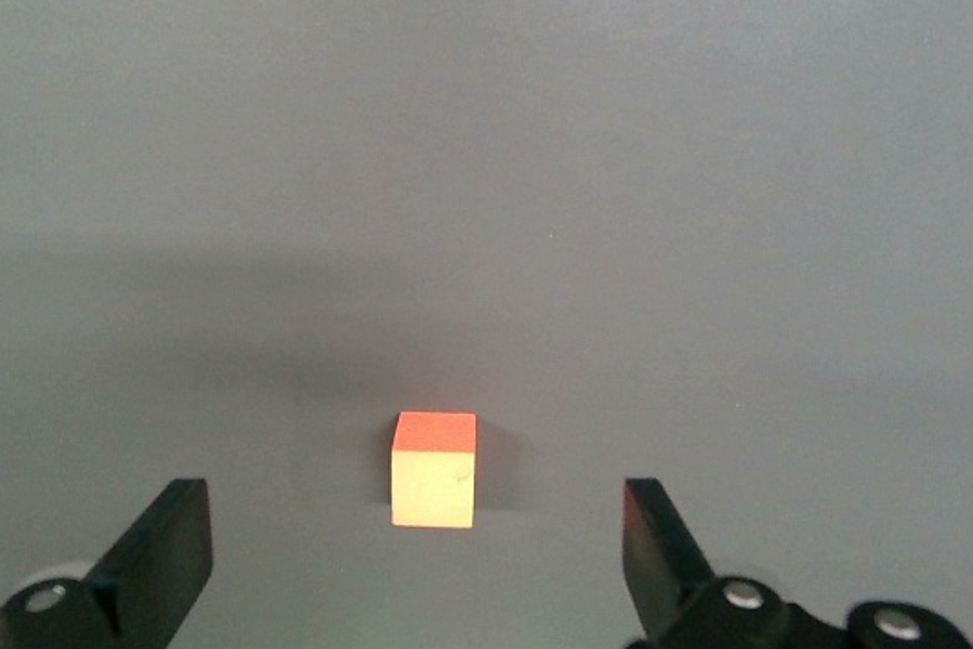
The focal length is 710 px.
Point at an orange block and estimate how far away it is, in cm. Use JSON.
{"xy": [434, 447], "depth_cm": 51.5}
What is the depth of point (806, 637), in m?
0.102
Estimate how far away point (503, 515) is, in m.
0.585
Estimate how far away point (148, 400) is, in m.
0.571
